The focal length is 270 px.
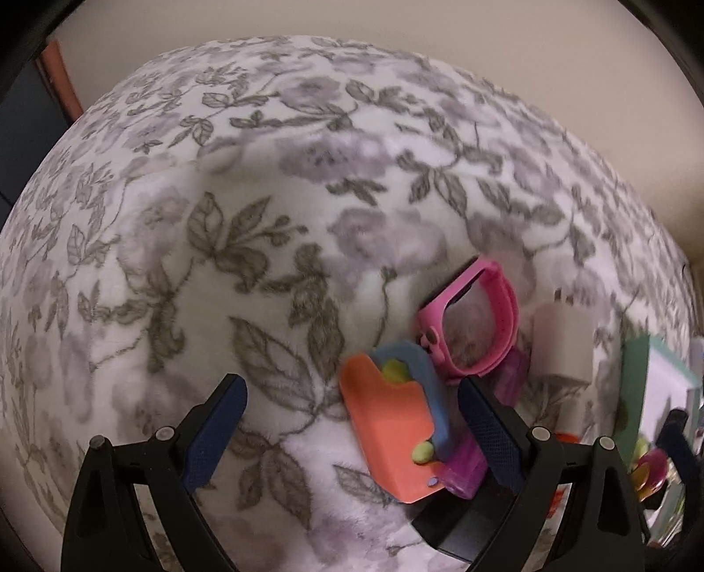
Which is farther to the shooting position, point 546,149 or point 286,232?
point 546,149

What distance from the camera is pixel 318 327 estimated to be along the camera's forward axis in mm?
128

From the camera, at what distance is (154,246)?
0.138 m

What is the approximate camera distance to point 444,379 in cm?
12.0

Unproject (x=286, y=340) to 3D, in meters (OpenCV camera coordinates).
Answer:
(-0.031, 0.026, 0.125)

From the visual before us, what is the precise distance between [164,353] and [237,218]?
0.088 meters

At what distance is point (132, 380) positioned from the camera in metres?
0.108

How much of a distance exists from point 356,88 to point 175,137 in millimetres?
175

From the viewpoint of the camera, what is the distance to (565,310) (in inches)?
4.52

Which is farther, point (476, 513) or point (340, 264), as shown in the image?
point (340, 264)

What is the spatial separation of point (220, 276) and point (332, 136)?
11.7 centimetres

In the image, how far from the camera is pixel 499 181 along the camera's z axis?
175 mm

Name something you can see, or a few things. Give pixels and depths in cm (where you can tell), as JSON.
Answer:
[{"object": "pink band", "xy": [473, 326]}, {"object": "orange block", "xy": [387, 436], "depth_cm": 9.4}]

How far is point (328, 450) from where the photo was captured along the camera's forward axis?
0.108 m

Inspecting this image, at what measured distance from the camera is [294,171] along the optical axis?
0.532ft

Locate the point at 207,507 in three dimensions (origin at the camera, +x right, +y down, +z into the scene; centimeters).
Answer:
(-7.4, 11.1, 8.8)

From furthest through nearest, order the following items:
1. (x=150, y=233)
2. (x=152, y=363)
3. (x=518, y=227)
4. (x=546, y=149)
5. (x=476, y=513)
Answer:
(x=546, y=149) → (x=518, y=227) → (x=150, y=233) → (x=152, y=363) → (x=476, y=513)

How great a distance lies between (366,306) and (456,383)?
5.9 cm
